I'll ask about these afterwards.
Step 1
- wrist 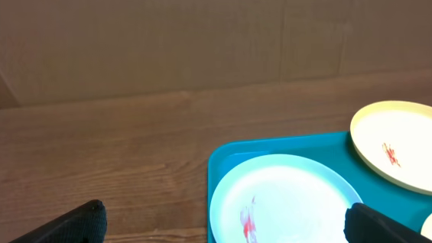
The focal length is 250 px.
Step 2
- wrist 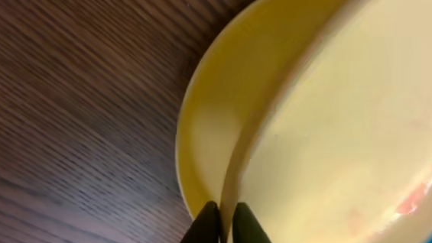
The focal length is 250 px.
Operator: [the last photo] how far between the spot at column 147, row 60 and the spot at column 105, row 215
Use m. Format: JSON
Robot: {"estimate_m": 0.103}
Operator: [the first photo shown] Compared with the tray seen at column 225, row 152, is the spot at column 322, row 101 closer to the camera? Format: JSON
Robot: {"estimate": false}
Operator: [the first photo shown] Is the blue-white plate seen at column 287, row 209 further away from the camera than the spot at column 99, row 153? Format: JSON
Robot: {"estimate": false}
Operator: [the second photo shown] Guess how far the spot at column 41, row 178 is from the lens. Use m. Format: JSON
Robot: {"estimate_m": 0.153}
